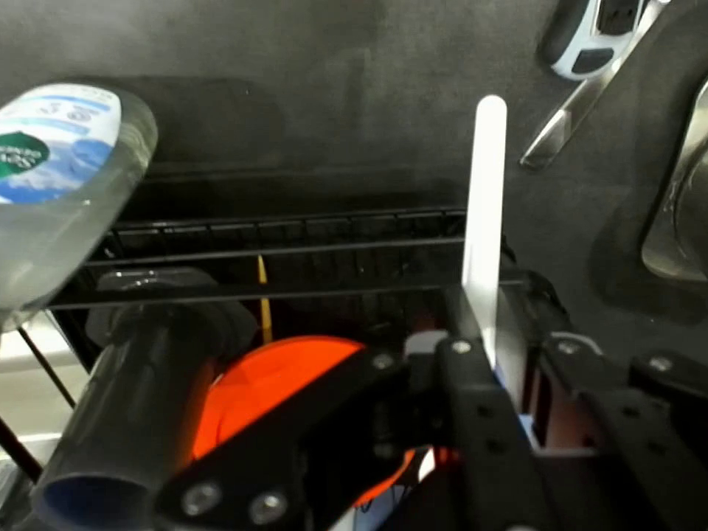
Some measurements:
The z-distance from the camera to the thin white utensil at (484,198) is 16 cm.
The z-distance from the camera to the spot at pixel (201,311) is 34 cm.
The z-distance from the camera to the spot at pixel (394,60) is 30 cm.
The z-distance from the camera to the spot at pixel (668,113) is 31 cm.
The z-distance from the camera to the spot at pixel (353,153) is 33 cm.
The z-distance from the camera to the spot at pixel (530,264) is 39 cm.
